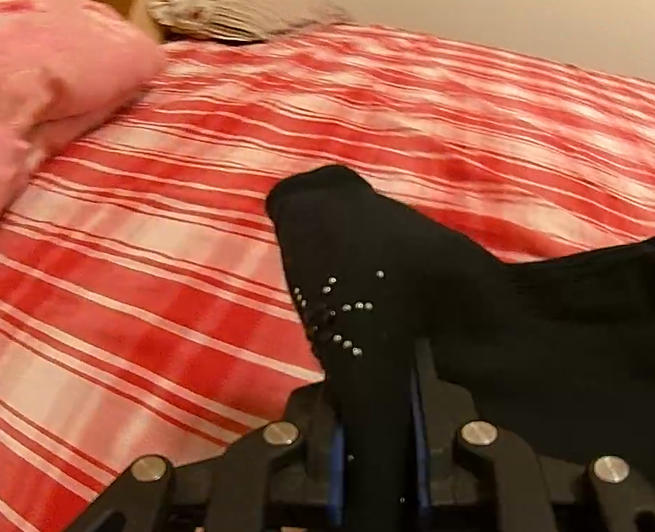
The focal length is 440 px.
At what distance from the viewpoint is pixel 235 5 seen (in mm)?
963

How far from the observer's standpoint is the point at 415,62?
864 mm

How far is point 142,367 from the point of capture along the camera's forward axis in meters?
0.249

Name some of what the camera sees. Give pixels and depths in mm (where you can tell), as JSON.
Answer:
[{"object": "folded black pants", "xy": [640, 324]}, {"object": "red plaid bed", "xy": [181, 296], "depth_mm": 296}]

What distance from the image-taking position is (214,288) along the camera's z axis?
0.304 m

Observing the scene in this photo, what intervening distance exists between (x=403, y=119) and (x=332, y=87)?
0.161 metres

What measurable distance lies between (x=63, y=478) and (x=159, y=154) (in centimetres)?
36.8

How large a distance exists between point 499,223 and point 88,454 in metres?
0.371

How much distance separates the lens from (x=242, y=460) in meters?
0.073

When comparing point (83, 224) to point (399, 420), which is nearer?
point (399, 420)

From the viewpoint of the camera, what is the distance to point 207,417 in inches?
8.97

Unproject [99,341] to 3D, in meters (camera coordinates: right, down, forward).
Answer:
(-0.154, 0.052, 0.260)

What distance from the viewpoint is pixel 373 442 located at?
0.091 m

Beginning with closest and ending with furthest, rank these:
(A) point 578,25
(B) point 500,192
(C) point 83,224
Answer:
(C) point 83,224
(B) point 500,192
(A) point 578,25

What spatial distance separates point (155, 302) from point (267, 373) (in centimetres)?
10.0

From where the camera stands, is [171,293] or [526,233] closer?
[171,293]

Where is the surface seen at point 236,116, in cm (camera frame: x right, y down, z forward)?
(-12.5, -19.8, 54.6)

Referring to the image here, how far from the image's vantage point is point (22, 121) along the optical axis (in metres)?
0.340
